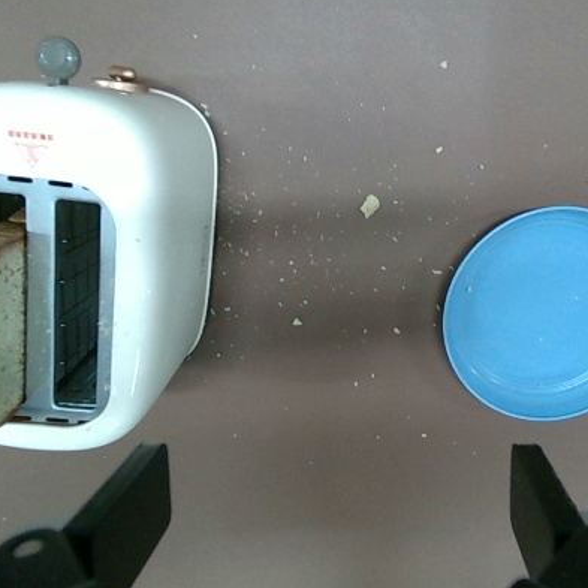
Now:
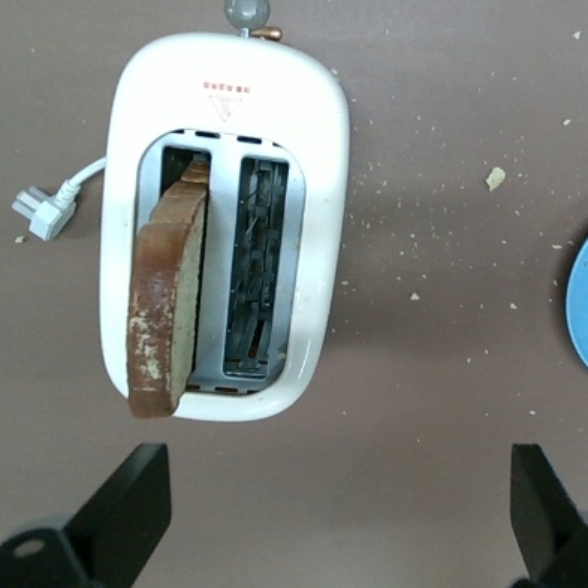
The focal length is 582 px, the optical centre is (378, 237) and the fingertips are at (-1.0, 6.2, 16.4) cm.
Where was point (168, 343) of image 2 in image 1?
out of view
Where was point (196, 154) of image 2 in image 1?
[15, 197]
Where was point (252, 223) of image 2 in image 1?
[83, 260]
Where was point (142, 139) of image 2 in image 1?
out of view
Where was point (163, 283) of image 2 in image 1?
out of view
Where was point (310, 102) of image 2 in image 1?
[115, 146]
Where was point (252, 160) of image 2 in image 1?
[68, 202]
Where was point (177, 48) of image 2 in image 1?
out of view
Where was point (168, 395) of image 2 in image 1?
out of view
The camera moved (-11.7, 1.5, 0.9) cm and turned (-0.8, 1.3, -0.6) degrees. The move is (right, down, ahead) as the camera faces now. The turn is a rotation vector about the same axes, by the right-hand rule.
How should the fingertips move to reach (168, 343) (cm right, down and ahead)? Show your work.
Match in image 1: out of view, so can't triangulate
Depth by eye ≈ 25.0 cm
Right of the camera = (x − centre x) × depth ÷ focal length = (168 − 378) × 25.0 ÷ 582 = -9.0 cm
Down from the camera = (y − centre y) × depth ÷ focal length = (343 − 237) × 25.0 ÷ 582 = 4.6 cm
Offset = (right, down, depth) − fingertips = (-9.0, 4.6, 25.0) − (-1.0, 6.2, 16.4) = (-8.0, -1.6, 8.6) cm
Between the fingers? no
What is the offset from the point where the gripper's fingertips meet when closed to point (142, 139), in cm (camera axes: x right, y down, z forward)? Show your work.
Match in image 1: out of view, so can't triangulate
Depth by eye ≈ 30.0 cm
Right of the camera = (x − centre x) × depth ÷ focal length = (142 − 378) × 30.0 ÷ 582 = -12.2 cm
Down from the camera = (y − centre y) × depth ÷ focal length = (139 − 237) × 30.0 ÷ 582 = -5.1 cm
Offset = (right, down, depth) − fingertips = (-12.2, -5.1, 30.0) − (-1.0, 6.2, 16.4) = (-11.2, -11.3, 13.6) cm
Between the fingers? no
